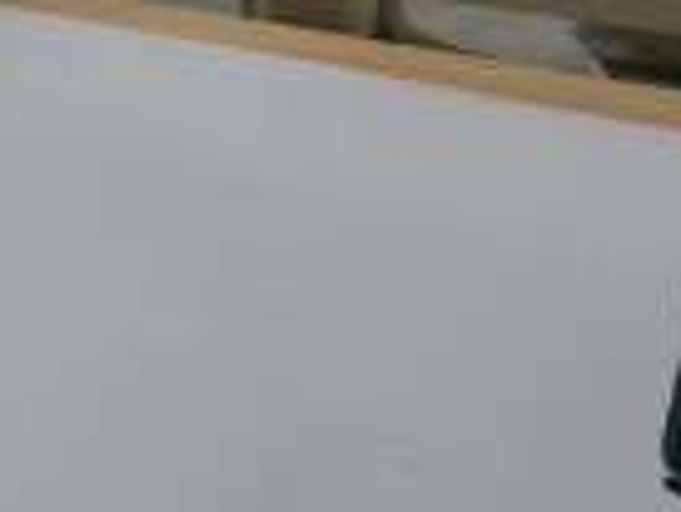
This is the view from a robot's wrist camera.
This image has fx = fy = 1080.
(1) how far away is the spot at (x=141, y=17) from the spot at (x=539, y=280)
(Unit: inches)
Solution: 12.3in
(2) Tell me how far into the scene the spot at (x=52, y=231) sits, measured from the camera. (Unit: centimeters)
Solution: 32.5cm
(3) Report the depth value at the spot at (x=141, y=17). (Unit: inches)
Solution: 22.2in
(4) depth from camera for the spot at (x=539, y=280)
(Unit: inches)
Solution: 12.9in
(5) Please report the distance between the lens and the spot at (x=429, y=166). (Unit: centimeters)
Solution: 38.7cm
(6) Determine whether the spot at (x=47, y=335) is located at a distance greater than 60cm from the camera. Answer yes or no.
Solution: no
